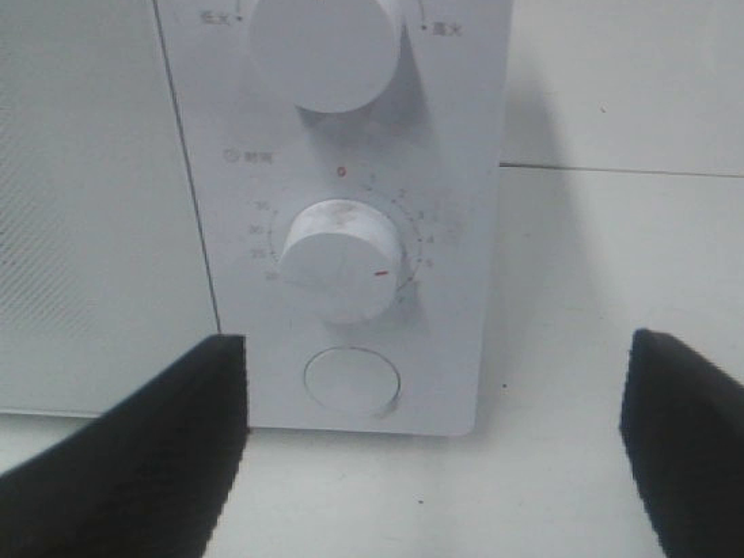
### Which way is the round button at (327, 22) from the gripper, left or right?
left

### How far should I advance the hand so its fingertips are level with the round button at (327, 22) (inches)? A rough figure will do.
3

